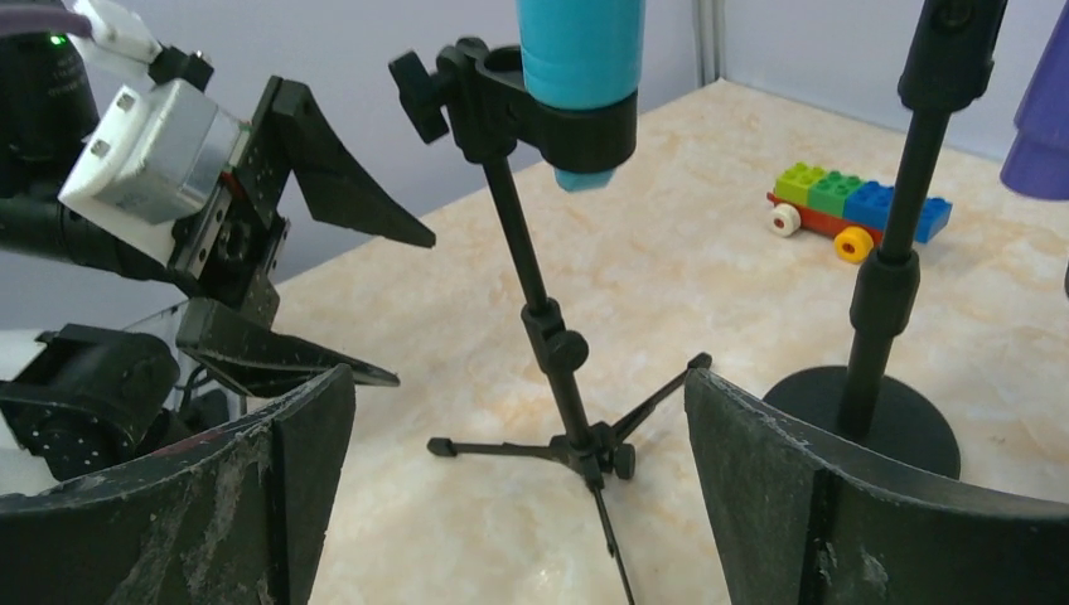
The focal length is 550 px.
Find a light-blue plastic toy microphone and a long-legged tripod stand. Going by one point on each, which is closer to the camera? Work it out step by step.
Light-blue plastic toy microphone: at (580, 34), depth ≈ 13.1 cm
Long-legged tripod stand: at (496, 116), depth ≈ 17.8 cm
Compare the depths: 13.1 < 17.8
Closer to the camera: light-blue plastic toy microphone
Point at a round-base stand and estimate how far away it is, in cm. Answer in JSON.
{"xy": [910, 435], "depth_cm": 31.2}
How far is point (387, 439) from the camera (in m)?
0.430
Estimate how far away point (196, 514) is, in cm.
7.6
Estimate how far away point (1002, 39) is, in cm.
48.2
